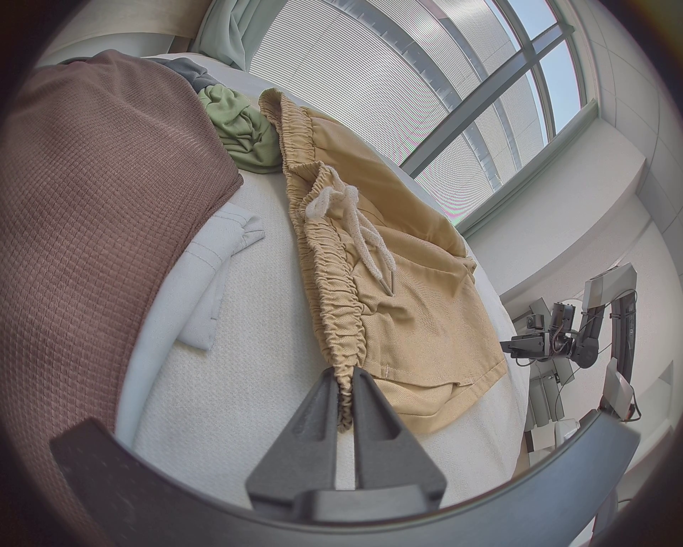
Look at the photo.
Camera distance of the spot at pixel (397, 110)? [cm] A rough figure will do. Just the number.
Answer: 92
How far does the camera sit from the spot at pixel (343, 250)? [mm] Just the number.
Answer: 126
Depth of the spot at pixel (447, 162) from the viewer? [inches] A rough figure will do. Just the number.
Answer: 48
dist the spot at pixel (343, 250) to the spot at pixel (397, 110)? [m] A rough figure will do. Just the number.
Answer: 1.36
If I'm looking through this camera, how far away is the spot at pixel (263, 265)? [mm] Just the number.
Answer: 101
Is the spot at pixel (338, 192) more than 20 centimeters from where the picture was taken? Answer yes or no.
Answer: No.
